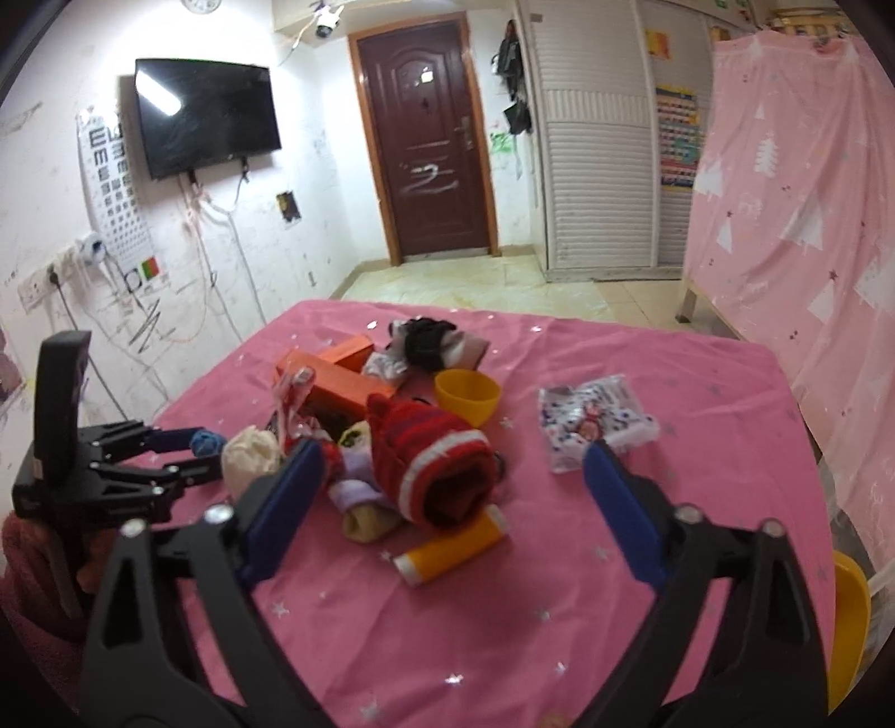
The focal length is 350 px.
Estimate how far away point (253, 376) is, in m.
0.31
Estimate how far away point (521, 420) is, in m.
0.22
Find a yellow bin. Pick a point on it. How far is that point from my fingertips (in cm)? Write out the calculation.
Where the fingertips would meet: pixel (457, 448), depth ~ 12.9 cm
Yellow bin: pixel (470, 402), depth ~ 20.3 cm
Ahead = object depth - fingertip depth = 20.3 - 12.9 = 7.4 cm
Right of the fingertips ~ 0.9 cm
Down from the fingertips ~ -0.7 cm
Total distance = sqrt(ahead**2 + right**2 + down**2) = sqrt(7.4**2 + 0.9**2 + (-0.7)**2) = 7.5 cm
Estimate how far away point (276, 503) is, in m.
0.08
